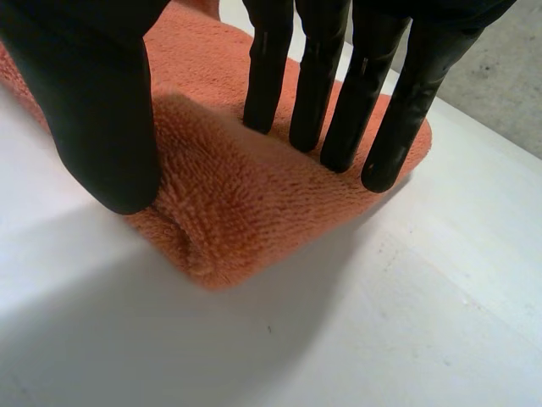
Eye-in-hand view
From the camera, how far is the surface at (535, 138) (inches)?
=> Around 22.0 inches
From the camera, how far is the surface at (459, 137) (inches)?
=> Around 19.2 inches
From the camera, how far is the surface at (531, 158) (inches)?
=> Around 21.4 inches
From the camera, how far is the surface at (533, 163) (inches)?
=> Around 20.9 inches
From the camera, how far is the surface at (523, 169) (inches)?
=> Around 19.3 inches
